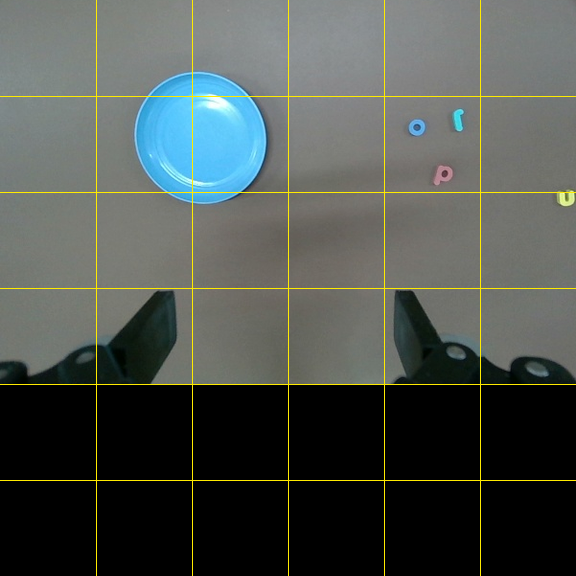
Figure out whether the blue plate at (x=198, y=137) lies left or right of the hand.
left
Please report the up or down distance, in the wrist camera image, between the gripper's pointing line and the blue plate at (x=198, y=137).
up 2.3 in
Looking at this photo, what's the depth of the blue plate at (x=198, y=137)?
roughly 22.5 in
